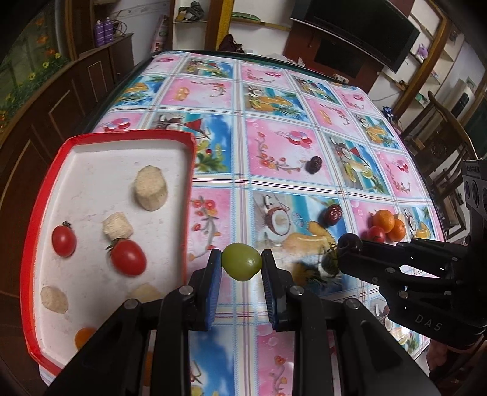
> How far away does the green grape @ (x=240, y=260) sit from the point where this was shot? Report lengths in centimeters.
Its depth is about 11 cm.
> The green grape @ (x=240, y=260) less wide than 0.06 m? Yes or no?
yes
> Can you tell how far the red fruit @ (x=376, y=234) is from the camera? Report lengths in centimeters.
Estimated at 19 cm.
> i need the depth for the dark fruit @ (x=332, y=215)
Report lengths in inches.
It's roughly 8 in from the lens.
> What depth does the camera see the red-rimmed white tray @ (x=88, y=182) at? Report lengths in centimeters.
It's roughly 17 cm from the lens.
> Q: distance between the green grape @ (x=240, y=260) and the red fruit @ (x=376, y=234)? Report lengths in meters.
Straight line: 0.19 m.
